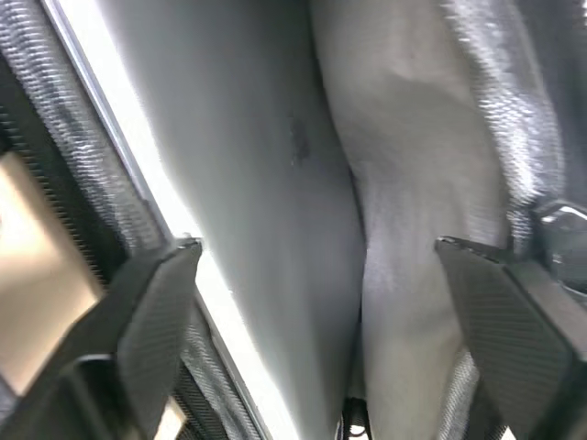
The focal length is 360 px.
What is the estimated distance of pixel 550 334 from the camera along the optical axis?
0.060 metres

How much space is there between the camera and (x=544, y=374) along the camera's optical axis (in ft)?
0.201

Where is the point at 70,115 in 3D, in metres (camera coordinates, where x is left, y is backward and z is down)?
(0.051, -0.082, -0.024)

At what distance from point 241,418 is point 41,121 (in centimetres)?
10.8

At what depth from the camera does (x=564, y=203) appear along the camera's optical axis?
0.084m

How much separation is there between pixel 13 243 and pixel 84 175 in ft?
0.069

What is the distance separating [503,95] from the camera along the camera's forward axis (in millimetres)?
79

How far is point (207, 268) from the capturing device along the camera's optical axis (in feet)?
0.322

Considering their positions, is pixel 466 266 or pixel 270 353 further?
pixel 270 353

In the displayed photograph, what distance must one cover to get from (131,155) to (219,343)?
0.063m

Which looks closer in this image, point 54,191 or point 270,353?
point 54,191

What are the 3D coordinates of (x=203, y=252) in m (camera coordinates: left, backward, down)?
(0.024, -0.098, 0.009)

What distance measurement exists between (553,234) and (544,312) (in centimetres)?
2.8

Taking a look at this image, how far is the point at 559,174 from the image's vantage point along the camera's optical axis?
0.276 ft

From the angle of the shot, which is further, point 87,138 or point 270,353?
point 270,353

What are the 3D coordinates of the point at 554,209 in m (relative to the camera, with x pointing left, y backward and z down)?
(-0.063, -0.084, -0.002)

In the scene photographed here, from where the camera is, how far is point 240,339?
115mm

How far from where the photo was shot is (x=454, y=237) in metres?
0.106

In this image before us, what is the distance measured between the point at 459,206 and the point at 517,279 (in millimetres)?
49

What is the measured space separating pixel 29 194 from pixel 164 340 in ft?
0.142

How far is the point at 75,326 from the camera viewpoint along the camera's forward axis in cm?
6.6
